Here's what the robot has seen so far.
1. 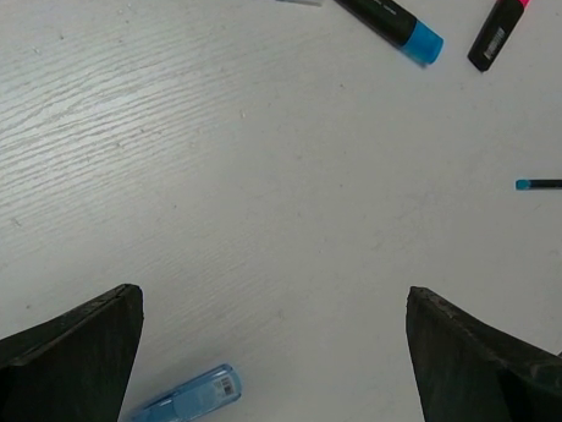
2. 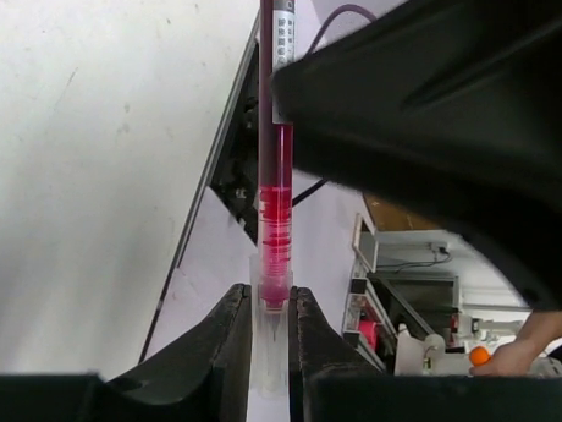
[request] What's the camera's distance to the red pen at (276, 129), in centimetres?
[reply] Roughly 13.6 cm.
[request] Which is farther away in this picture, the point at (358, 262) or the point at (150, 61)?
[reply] The point at (358, 262), I'd say.
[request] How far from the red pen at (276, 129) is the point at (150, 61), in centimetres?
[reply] It comes to 30.0 cm.
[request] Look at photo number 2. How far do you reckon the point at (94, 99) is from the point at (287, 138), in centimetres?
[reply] Roughly 25.1 cm.
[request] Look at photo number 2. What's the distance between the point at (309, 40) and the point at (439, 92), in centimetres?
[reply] 63.9 cm or so.
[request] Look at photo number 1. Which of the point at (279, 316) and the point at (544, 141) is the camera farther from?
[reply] Probably the point at (544, 141).
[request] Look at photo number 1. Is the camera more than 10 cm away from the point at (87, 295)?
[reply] Yes.
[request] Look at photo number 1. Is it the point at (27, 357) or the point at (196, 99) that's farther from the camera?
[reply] It would be the point at (196, 99).
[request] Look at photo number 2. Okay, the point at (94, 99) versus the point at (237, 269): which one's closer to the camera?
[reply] The point at (94, 99).
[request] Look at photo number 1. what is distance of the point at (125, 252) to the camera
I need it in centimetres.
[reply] Close to 32.1 cm.
